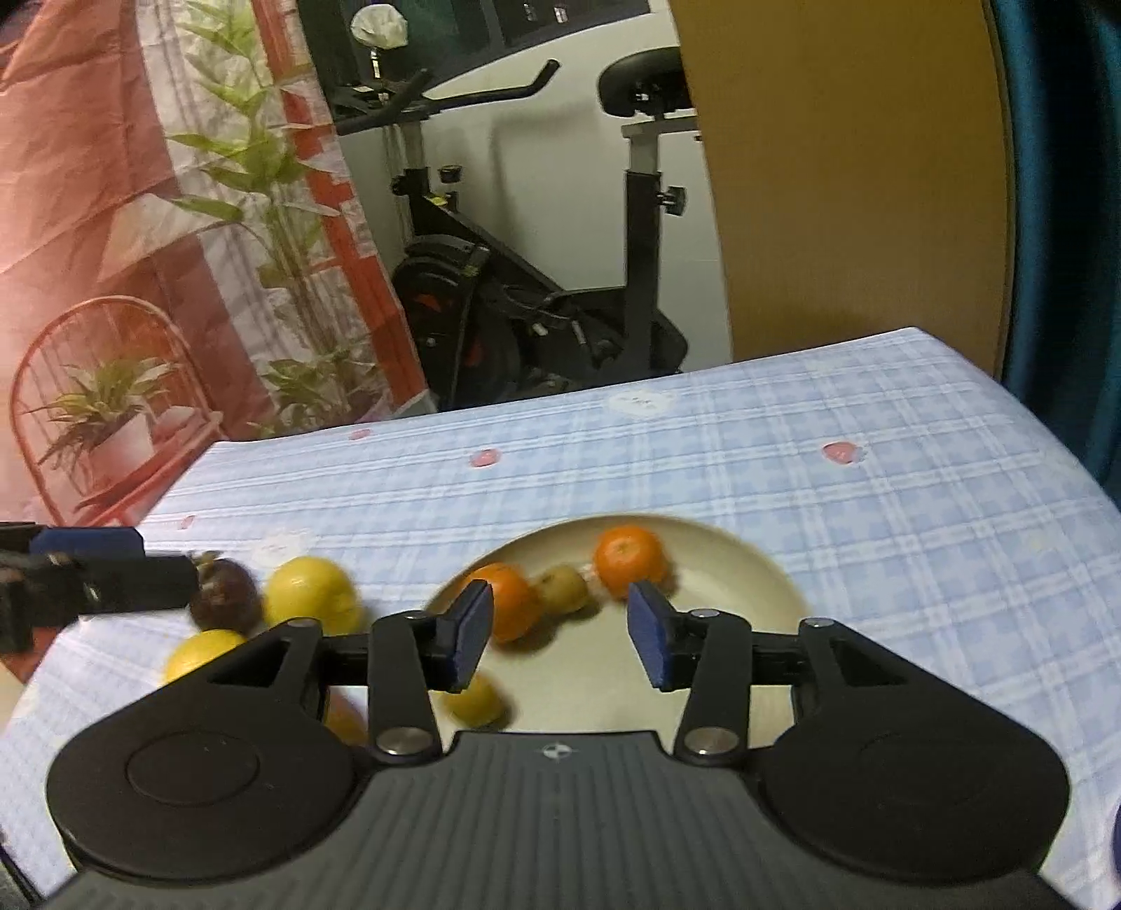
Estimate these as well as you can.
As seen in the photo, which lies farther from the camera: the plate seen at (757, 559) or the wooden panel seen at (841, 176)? Farther: the wooden panel
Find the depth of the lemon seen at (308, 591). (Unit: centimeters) Around 25.6 cm.
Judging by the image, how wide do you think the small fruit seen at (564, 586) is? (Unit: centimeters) Approximately 2.5 cm.
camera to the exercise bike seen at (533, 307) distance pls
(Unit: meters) The depth is 0.859 m.
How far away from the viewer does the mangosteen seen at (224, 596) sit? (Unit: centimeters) Around 27.9 cm.
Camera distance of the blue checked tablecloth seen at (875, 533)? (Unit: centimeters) Maybe 24.7 cm.
